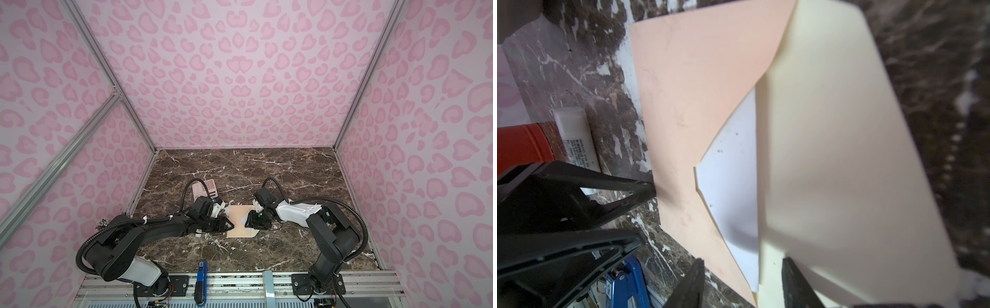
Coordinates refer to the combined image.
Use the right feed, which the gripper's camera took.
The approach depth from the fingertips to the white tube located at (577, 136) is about 0.117 meters.
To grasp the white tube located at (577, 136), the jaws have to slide left.
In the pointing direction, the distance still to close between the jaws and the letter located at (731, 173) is 0.023 meters.
